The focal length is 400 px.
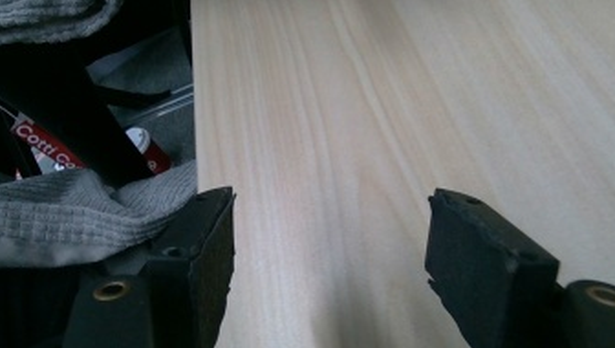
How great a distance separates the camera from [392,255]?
0.130 meters

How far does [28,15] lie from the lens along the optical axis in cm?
23.6

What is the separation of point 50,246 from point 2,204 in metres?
0.040

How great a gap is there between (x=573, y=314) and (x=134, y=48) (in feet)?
5.296

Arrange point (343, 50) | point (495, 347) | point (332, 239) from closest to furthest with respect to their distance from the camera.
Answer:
point (495, 347)
point (332, 239)
point (343, 50)

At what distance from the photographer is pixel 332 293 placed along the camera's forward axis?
130 millimetres

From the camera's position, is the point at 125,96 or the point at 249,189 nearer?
the point at 249,189

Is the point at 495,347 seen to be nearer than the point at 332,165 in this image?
Yes

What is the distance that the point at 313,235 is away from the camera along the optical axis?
0.143 m

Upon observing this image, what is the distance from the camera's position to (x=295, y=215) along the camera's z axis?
15.0 cm

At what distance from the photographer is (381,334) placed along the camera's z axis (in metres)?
0.119

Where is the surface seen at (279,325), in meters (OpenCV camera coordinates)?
(-0.010, 0.051, 0.131)

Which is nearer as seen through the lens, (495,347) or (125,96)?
(495,347)

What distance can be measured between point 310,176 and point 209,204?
0.067m

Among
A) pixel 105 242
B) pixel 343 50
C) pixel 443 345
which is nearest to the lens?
pixel 443 345

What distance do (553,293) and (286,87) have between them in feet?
0.467

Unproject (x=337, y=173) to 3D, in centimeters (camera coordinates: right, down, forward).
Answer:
(1.1, 0.0, 15.3)

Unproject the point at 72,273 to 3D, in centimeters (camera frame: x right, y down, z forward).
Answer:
(-15.6, 6.6, 25.5)

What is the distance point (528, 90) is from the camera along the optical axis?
0.468 feet

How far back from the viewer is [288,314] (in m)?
0.132

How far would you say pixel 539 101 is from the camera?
139mm

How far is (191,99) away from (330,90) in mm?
1093

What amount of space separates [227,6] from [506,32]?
0.503 ft
